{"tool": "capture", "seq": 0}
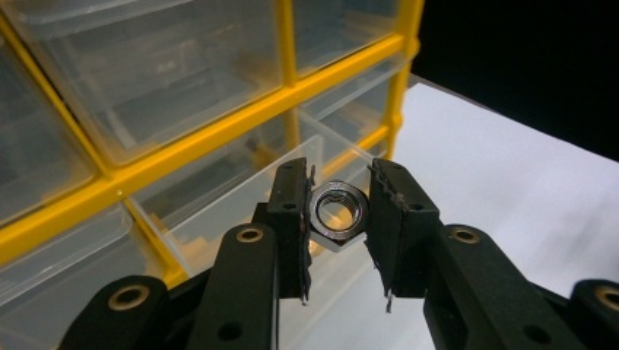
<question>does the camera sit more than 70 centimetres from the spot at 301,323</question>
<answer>No.</answer>
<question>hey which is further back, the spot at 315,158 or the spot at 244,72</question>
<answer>The spot at 315,158.</answer>
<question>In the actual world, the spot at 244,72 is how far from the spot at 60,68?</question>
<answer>8.9 centimetres.</answer>
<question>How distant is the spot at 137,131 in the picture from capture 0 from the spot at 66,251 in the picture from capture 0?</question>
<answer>6.8 centimetres.</answer>
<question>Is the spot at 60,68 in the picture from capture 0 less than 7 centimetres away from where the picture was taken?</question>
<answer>No.</answer>
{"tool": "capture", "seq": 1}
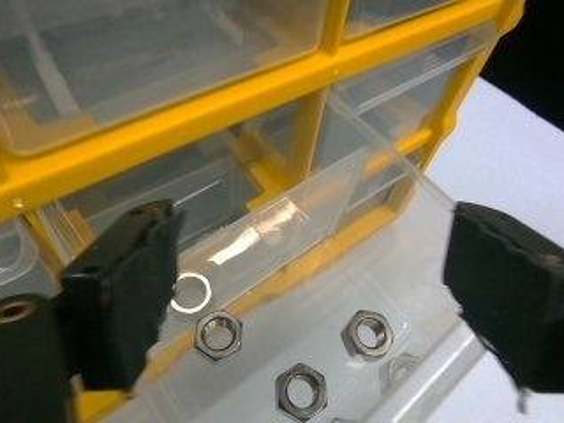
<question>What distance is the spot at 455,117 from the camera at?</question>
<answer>27.1 centimetres.</answer>
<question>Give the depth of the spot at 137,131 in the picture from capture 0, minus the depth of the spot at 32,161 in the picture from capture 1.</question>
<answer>5.3 centimetres.</answer>
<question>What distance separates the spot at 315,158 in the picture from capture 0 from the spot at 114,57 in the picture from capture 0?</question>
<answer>12.7 centimetres.</answer>
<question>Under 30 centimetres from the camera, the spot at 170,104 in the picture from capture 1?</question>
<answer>Yes.</answer>
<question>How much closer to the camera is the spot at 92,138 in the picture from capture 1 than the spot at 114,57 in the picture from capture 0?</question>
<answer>2.4 centimetres.</answer>
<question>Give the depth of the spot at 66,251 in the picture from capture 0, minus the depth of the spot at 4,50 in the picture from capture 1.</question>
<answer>6.6 centimetres.</answer>
